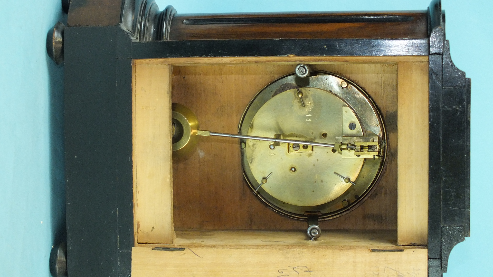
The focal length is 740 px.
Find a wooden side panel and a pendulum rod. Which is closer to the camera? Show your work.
Wooden side panel: pixel (412, 154), depth ≈ 51.8 cm
Pendulum rod: pixel (263, 138), depth ≈ 58.9 cm
Comparison: 51.8 < 58.9
Closer: wooden side panel
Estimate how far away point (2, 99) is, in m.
0.495
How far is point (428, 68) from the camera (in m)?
0.511
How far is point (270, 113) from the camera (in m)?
0.607
